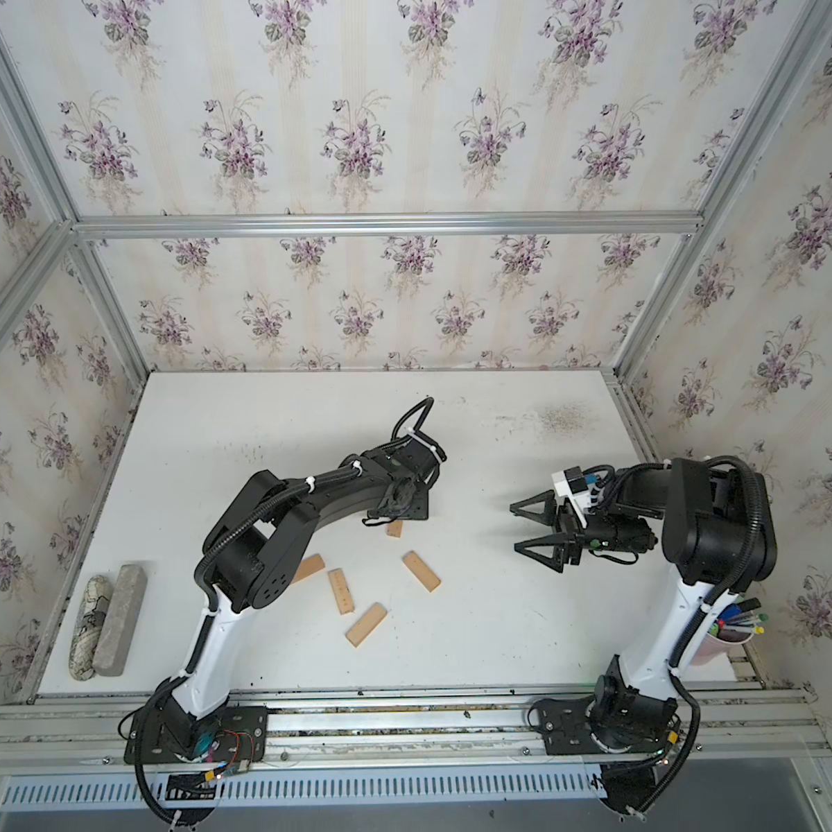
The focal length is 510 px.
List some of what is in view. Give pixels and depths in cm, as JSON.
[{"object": "wooden block", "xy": [419, 568], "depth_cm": 91.3}, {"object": "wooden block", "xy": [343, 597], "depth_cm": 87.3}, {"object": "aluminium rail frame", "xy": [737, 731], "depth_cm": 75.4}, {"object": "pink cup with pens", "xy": [735, 624], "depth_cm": 76.8}, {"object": "wooden block", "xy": [358, 632], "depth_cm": 83.7}]
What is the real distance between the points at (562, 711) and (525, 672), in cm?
7.3
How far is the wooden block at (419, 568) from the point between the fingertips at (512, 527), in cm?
18.6
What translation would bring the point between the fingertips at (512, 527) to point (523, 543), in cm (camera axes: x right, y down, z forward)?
0.3, 1.5, -5.2
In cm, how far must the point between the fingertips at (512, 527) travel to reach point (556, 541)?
8.8
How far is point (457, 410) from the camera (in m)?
1.17
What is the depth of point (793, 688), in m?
0.80
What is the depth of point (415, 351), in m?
1.24
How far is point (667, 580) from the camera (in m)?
0.60
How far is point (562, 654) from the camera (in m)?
0.84
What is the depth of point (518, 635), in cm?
85.1
